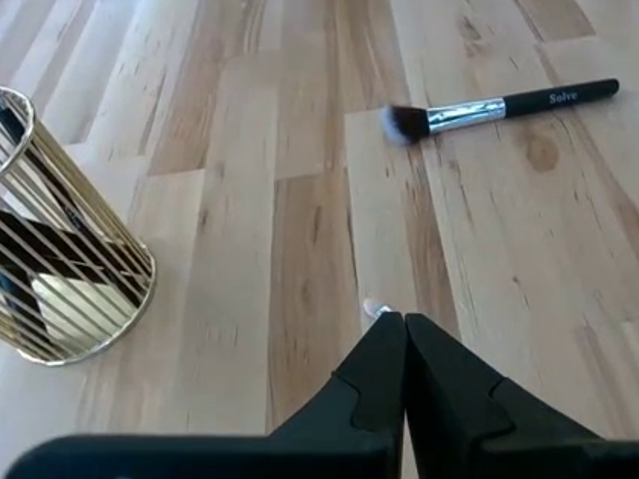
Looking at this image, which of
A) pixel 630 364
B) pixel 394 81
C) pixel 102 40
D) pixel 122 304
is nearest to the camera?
pixel 630 364

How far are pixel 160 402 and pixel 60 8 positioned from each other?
428mm

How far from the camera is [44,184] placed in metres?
0.20

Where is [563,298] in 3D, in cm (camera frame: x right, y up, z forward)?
(10.9, -2.6, 21.0)

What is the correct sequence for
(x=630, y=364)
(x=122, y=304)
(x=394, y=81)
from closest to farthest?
(x=630, y=364) → (x=122, y=304) → (x=394, y=81)

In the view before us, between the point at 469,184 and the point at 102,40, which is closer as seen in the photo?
the point at 469,184

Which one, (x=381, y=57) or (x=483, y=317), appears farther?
(x=381, y=57)

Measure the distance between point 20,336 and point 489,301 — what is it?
0.696 feet

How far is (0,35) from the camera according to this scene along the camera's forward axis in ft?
1.56

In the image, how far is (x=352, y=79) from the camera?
338 millimetres

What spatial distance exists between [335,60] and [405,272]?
190 mm

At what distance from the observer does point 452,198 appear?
25.7 cm

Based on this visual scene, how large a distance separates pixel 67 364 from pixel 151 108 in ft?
0.63

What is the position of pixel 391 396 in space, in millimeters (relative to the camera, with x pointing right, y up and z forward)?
(10, -22, 67)

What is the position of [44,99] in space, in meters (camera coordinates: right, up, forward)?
(-0.206, 0.105, 0.394)

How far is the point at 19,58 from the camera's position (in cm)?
44.3

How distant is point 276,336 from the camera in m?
0.23

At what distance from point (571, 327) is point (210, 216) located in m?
0.20

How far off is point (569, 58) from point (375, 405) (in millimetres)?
320

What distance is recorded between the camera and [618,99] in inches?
10.91

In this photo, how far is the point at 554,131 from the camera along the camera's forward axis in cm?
27.2

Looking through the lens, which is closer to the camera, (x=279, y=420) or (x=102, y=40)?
(x=279, y=420)

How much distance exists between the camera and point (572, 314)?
205 mm
